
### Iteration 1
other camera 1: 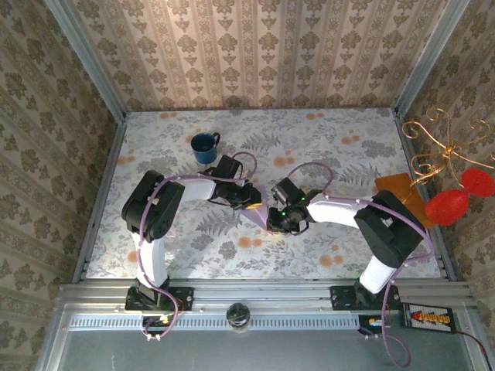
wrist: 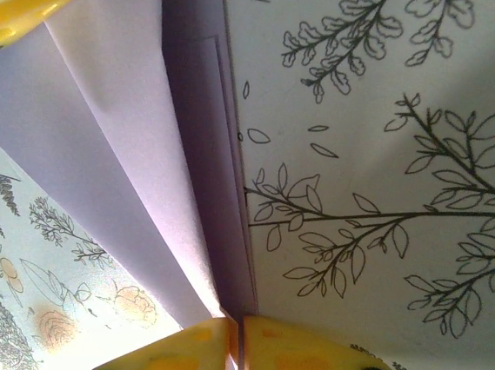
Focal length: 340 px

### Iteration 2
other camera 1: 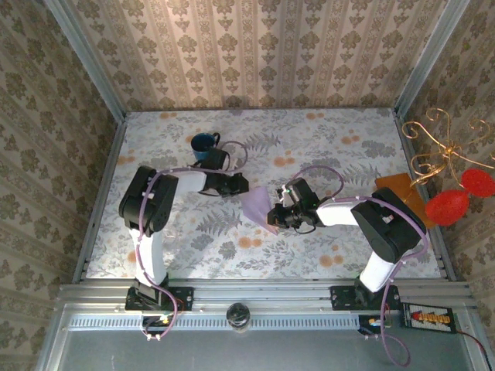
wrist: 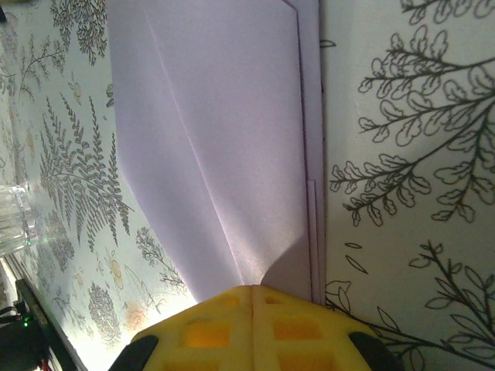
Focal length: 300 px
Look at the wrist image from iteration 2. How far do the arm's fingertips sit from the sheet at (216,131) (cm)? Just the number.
5.3
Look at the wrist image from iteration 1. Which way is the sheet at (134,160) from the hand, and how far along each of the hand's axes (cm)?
2.7 to the left, 4.4 up, 1.6 forward
